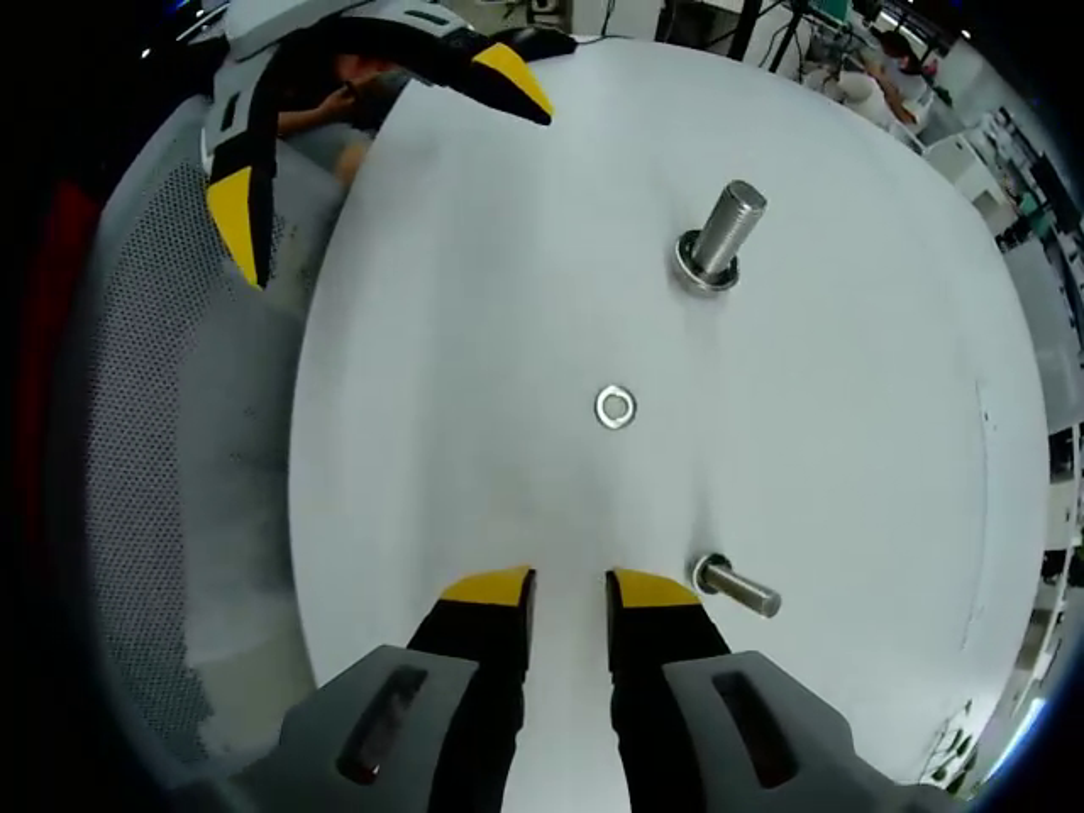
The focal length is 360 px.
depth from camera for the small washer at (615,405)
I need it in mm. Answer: About 161 millimeters
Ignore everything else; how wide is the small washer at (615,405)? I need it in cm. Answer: About 1.9 centimeters
